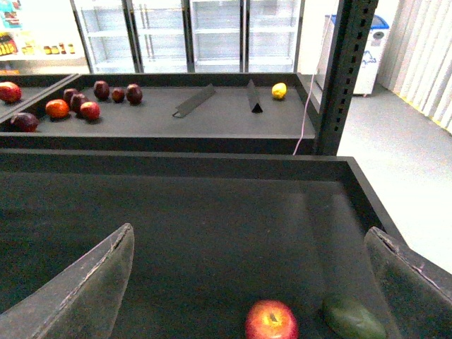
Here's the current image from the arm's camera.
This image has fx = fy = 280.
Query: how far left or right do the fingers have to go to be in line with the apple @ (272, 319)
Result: Close to 2.4 inches right.
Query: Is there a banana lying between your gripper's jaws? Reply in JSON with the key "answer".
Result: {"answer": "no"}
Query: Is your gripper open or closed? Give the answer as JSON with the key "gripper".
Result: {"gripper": "open"}
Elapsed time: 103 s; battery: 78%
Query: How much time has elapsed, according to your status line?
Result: The elapsed time is 103 s.
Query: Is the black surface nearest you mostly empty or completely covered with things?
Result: Mostly empty
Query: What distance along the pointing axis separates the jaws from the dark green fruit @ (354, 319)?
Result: The dark green fruit @ (354, 319): 7.2 inches.
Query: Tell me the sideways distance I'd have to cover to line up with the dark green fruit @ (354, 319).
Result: Looks like 7.4 inches right.
